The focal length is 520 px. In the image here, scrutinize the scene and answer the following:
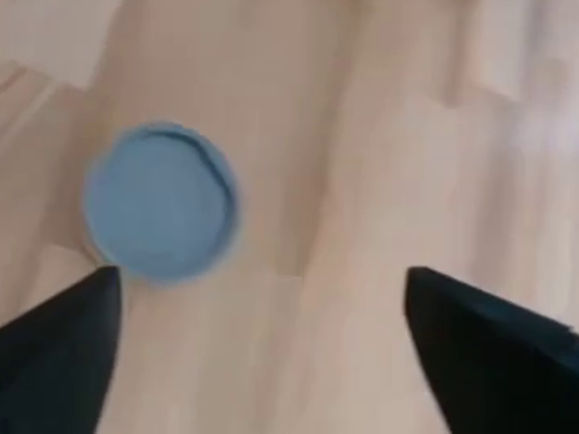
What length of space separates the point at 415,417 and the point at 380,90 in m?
0.195

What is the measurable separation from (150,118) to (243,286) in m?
0.101

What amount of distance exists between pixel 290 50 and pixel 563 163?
0.734 ft

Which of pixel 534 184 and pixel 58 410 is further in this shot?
pixel 534 184

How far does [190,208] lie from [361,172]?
136 millimetres

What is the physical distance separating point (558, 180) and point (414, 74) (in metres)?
0.136

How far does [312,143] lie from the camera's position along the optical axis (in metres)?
0.306

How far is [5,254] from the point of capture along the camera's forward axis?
22.3cm

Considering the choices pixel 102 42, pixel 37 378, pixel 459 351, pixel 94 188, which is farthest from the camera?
pixel 102 42

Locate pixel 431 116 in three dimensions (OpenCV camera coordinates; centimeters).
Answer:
(9.0, -6.5, 35.0)

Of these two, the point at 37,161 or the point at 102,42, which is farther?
the point at 102,42

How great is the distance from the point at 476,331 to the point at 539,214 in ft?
1.075

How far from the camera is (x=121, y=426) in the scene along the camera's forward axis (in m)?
0.238

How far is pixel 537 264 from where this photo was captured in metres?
0.375

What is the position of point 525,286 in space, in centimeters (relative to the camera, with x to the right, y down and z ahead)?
(15.2, 4.5, 36.7)

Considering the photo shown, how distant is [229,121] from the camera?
283 mm

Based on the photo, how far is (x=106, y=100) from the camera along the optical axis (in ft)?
0.832

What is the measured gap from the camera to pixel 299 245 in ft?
0.963

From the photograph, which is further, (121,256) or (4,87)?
(4,87)

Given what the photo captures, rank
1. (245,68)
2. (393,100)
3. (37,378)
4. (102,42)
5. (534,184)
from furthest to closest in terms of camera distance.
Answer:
(534,184) → (393,100) → (245,68) → (102,42) → (37,378)

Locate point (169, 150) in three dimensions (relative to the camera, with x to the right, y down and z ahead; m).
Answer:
(-0.050, -0.028, 0.211)

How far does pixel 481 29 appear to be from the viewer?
38.2cm

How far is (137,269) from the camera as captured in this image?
0.201 m
